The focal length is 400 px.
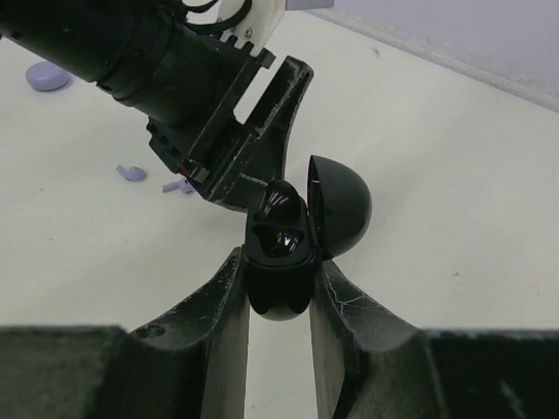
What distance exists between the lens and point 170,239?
0.368 metres

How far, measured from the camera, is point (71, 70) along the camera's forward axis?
0.657ft

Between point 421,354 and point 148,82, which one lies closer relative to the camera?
point 421,354

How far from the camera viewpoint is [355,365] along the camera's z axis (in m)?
0.057

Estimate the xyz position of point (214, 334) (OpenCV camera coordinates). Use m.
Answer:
(-0.012, 0.023, 0.073)

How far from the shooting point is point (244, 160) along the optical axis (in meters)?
0.240

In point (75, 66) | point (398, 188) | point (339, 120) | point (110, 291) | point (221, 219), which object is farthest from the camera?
point (339, 120)

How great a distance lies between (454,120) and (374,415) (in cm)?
51.9

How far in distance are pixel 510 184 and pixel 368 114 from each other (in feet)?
0.606

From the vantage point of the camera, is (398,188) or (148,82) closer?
(148,82)

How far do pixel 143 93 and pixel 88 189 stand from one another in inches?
8.98

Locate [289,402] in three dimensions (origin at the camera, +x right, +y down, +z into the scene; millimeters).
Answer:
(7, 136, 281)

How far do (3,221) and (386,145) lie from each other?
40.5cm

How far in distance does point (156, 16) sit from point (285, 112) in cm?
8.6

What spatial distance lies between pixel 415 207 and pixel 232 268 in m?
0.326

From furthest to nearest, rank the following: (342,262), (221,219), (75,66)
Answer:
(221,219) > (342,262) > (75,66)

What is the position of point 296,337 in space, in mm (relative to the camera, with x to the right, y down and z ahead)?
(13, 100, 313)

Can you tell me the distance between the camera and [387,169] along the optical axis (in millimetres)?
442

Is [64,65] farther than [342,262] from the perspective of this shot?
No

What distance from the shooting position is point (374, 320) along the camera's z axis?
0.269 feet

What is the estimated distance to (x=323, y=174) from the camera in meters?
0.119

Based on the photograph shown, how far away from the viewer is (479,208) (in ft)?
1.342

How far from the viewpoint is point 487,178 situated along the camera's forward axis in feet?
1.443
